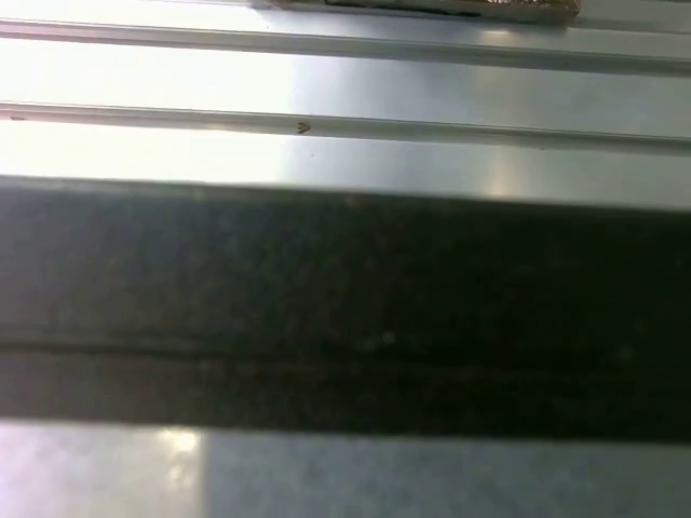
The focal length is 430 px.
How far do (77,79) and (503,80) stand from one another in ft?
0.66

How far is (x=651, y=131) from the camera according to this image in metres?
0.20

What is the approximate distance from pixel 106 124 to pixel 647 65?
0.26 meters

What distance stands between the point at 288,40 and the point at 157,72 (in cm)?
6.4

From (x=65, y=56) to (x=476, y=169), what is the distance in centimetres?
20.1

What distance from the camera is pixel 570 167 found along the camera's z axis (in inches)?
8.02

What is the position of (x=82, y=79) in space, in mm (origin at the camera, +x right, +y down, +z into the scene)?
(-122, -87, 199)

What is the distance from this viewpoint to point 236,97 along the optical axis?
0.20 metres

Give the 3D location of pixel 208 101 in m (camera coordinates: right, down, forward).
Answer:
(-0.063, -0.076, 0.201)

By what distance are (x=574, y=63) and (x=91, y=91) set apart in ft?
0.76

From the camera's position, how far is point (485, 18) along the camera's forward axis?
20.7cm

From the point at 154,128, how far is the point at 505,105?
0.549 ft

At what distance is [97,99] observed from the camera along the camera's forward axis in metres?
0.20

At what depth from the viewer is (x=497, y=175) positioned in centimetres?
20.3

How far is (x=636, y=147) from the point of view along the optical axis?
206 mm

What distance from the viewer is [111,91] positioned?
0.20 meters

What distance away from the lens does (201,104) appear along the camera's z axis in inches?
7.89

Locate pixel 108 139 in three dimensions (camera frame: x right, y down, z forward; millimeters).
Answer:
(-110, -58, 199)
